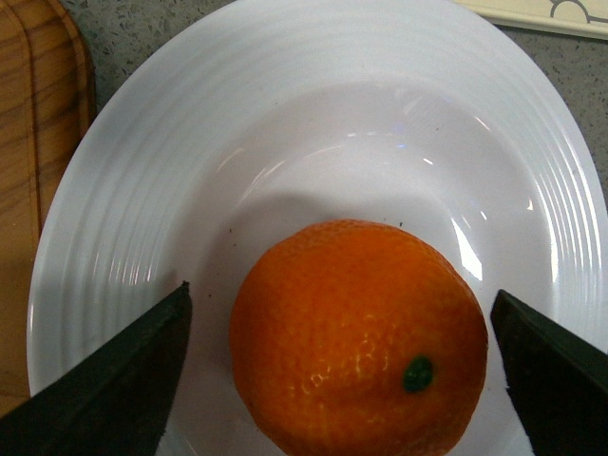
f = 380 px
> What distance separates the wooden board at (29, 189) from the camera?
Roughly 4.3 in.
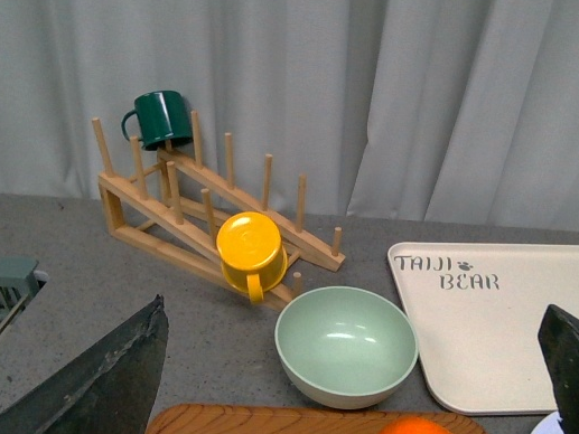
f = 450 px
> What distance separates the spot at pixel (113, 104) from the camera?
Roughly 26.0 in.
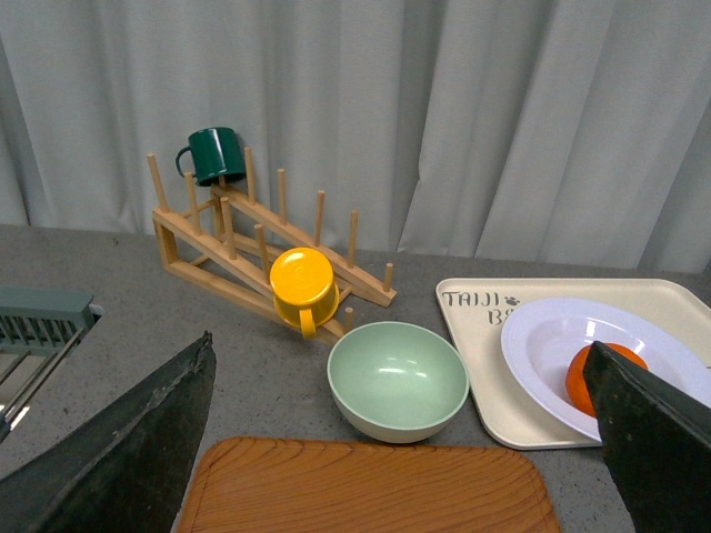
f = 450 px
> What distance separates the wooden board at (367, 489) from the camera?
Roughly 14.5 in.
